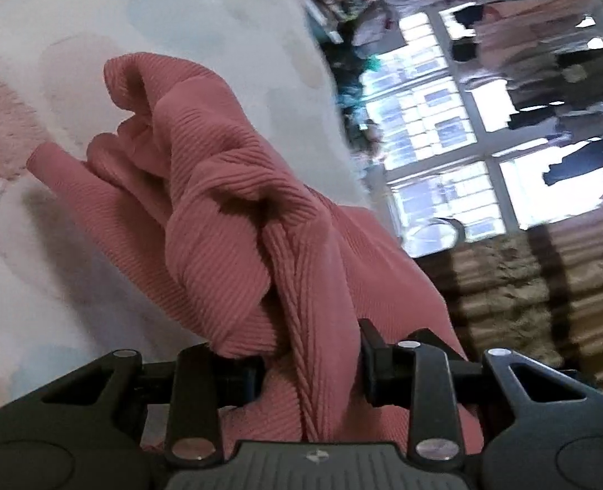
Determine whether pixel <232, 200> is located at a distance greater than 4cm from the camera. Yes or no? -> Yes
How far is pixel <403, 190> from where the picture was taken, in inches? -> Estimated at 114.5in.
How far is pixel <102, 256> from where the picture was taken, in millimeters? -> Roughly 191mm from the viewpoint.
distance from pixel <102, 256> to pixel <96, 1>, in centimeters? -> They're about 17.3cm apart.
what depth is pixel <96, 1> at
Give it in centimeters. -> Roughly 21.6cm.
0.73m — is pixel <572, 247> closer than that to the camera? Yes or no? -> No
